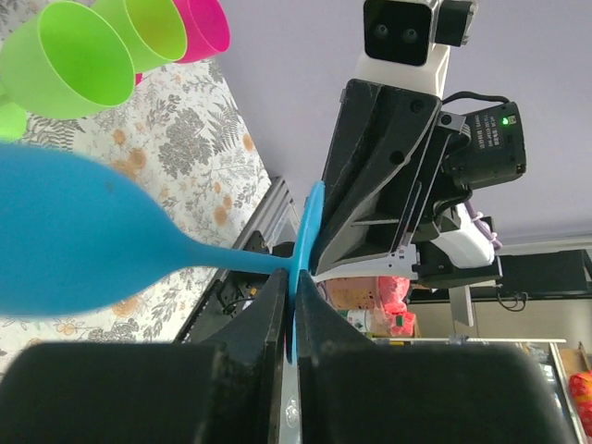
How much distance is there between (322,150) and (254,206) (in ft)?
0.733

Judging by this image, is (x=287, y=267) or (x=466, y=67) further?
(x=466, y=67)

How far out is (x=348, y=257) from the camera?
206 millimetres

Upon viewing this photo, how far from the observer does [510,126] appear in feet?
0.885

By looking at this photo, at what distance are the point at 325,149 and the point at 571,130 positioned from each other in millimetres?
506

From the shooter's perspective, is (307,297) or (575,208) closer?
(307,297)

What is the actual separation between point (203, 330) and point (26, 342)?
274 millimetres

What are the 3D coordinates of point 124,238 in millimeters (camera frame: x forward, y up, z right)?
(143, -5, -69)

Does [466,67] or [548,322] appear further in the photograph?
[548,322]

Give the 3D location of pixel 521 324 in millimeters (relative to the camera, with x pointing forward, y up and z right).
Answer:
(2968, -813, 1859)

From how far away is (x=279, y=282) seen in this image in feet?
0.397

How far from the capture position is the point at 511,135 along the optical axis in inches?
10.59

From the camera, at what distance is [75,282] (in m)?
0.139

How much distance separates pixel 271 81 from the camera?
2.636 ft

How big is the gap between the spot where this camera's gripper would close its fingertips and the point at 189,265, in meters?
0.043

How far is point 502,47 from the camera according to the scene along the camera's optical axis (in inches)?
25.34

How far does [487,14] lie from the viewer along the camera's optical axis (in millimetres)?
620

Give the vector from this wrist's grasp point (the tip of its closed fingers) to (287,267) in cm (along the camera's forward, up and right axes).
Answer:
(-0.1, 0.2, -0.1)

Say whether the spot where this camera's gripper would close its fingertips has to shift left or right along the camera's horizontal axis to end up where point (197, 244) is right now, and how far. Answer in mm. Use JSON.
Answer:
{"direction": "left", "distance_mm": 40}

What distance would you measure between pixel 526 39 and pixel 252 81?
1.769 ft

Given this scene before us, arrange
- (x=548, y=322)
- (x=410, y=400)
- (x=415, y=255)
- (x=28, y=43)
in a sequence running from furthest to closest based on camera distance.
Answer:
(x=548, y=322), (x=415, y=255), (x=28, y=43), (x=410, y=400)

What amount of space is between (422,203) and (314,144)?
0.669m

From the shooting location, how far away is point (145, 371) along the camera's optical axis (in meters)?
0.032

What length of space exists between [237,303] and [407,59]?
1.875 feet

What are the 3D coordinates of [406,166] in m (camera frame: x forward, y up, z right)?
(0.218, 0.036, 0.066)

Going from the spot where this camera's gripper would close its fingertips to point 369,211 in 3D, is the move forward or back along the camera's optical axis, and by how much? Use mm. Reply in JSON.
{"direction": "forward", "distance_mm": 65}

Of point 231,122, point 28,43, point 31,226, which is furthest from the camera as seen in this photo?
point 231,122
